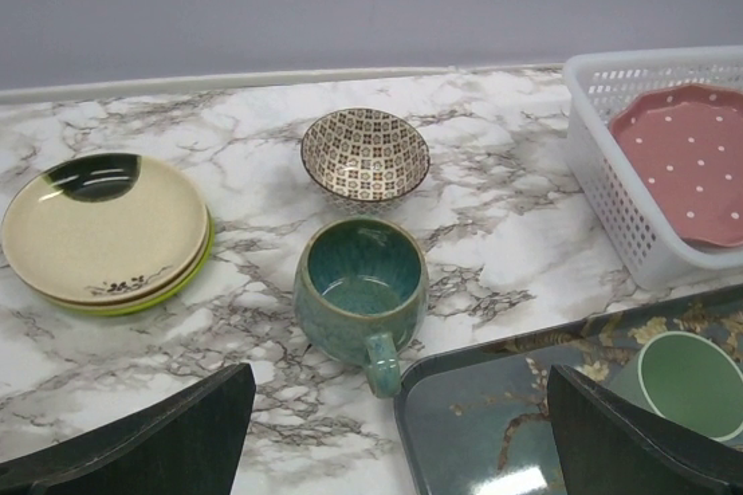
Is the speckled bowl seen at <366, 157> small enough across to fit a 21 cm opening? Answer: Yes
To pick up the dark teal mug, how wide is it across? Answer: Around 9.6 cm
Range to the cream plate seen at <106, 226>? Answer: Around 44.2 cm
